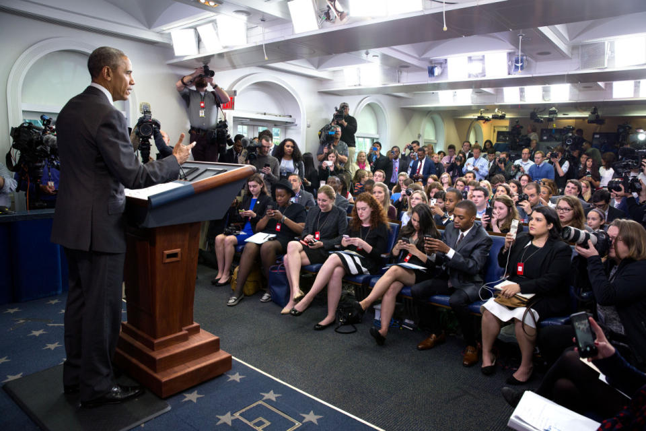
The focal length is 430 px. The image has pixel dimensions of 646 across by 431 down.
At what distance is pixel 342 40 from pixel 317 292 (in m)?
3.19

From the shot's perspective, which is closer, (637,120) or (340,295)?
(340,295)

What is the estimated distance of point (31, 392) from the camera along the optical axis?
2.23 metres

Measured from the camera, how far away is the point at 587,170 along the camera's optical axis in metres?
7.50

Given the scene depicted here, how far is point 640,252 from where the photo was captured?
241cm

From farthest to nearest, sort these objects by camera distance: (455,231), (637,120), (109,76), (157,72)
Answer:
1. (637,120)
2. (157,72)
3. (455,231)
4. (109,76)

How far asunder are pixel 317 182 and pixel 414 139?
670 centimetres

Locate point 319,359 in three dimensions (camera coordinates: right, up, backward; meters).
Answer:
(-0.03, -0.99, -2.98)

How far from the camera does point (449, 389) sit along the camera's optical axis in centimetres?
265

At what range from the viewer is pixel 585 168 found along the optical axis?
7.58m

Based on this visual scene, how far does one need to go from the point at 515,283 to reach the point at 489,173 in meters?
5.95

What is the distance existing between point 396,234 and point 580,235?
1.64m

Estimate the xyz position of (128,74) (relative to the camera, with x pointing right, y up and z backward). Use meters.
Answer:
(-0.94, 0.68, -2.09)

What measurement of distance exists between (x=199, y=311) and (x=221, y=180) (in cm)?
205

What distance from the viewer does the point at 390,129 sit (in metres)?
12.2

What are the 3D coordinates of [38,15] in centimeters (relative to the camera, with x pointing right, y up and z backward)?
(-349, 245, -528)

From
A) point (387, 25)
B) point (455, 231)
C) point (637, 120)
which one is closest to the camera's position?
point (455, 231)

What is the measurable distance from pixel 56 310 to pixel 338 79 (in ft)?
24.1

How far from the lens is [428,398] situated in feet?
8.29

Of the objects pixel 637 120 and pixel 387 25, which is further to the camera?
pixel 637 120

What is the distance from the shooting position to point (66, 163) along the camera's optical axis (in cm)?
195

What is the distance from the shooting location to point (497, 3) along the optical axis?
3775 mm
